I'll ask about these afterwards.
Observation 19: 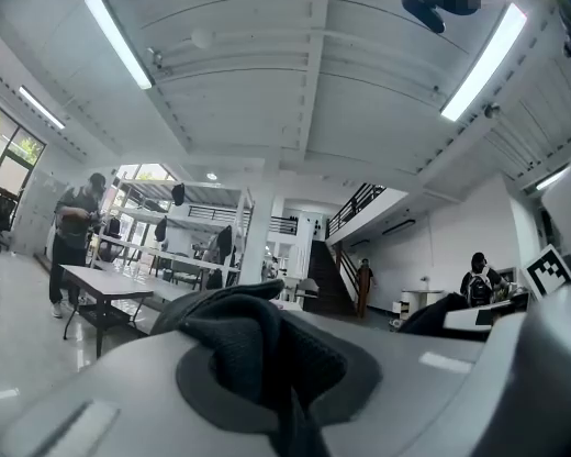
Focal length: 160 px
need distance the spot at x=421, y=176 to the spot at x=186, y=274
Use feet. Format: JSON {"result_ft": 13.8}
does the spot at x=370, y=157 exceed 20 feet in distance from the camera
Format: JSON {"result": false}
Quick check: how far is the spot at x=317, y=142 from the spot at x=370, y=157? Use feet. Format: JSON {"result_ft": 2.9}
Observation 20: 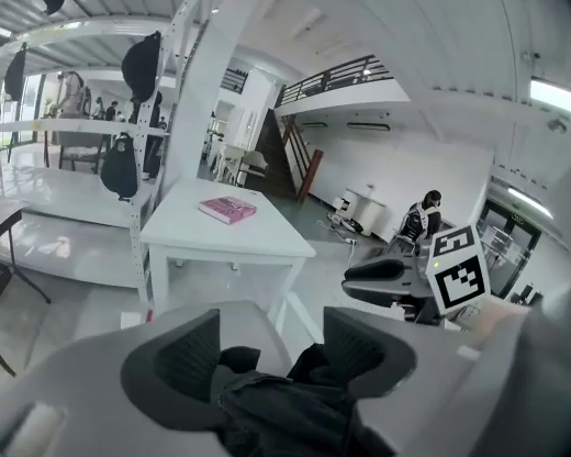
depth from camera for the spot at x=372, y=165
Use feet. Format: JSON {"result_ft": 12.4}
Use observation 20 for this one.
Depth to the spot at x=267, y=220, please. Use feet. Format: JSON {"result_ft": 2.6}
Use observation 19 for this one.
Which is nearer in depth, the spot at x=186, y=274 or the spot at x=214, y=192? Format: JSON {"result": "spot at x=214, y=192"}
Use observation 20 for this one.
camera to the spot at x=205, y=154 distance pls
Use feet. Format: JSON {"result_ft": 16.9}
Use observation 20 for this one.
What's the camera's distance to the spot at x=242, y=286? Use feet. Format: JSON {"result_ft": 4.5}
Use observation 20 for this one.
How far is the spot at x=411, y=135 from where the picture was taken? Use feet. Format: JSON {"result_ft": 9.7}
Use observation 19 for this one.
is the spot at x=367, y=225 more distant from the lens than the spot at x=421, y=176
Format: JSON {"result": true}
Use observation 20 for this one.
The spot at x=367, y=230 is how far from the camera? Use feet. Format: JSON {"result_ft": 11.1}
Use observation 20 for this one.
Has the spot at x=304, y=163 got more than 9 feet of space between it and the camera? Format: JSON {"result": true}
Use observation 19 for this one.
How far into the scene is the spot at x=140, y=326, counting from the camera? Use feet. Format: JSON {"result_ft": 4.2}
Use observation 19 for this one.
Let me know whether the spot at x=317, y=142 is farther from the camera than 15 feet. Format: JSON {"result": false}
